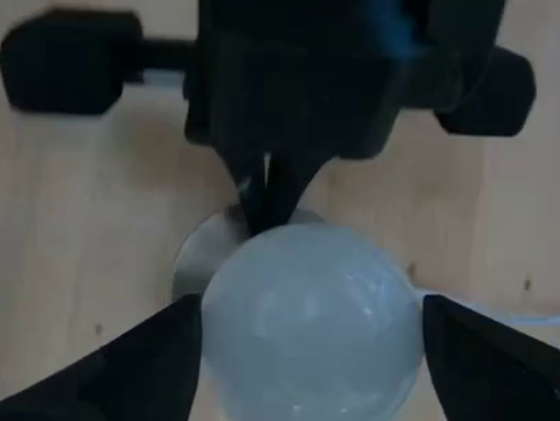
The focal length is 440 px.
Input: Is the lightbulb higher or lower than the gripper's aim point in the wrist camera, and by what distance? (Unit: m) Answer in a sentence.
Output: In tool coordinates, the vertical delta from the gripper's pointing axis to the lightbulb is 0.005 m down.
